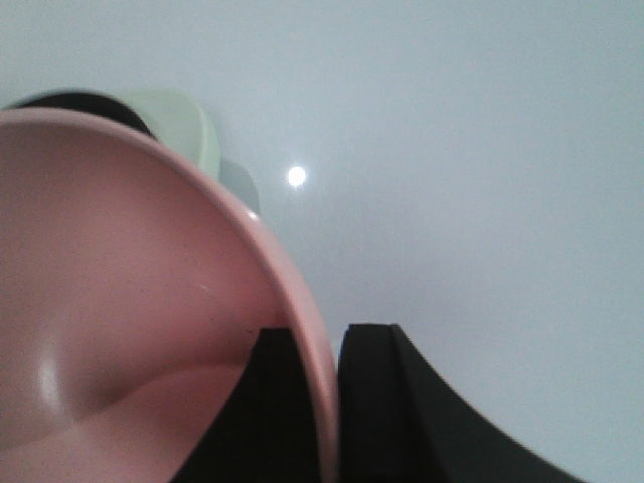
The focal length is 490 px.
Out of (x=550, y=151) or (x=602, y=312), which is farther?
(x=550, y=151)

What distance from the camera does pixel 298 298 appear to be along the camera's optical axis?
3.85 inches

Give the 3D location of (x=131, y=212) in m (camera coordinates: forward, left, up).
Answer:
(0.138, 0.052, 0.005)

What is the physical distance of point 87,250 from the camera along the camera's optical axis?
0.482 feet

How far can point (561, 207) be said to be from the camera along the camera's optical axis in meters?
0.30

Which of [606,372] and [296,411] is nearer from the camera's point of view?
[296,411]

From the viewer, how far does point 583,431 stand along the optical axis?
26.2 cm

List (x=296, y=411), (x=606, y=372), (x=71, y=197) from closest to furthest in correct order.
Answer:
(x=296, y=411), (x=71, y=197), (x=606, y=372)

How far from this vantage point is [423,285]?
1.000ft

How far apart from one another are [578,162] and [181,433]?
280 mm

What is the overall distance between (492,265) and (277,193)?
150 mm

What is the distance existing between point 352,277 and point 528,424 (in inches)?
4.99

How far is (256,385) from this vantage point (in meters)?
0.09

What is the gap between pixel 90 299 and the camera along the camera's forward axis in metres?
0.15

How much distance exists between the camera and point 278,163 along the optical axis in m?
0.36

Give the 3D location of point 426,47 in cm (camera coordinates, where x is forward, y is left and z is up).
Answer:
(36.7, -7.9, 13.4)

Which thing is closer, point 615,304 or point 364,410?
point 364,410

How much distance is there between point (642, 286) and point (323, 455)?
27.0 cm

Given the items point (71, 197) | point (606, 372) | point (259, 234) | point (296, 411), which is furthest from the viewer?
point (606, 372)

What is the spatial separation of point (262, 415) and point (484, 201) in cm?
26.6

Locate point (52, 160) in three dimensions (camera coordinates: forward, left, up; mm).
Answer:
(125, 67, 17)

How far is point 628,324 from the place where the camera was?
0.28 metres

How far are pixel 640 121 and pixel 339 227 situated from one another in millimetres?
200
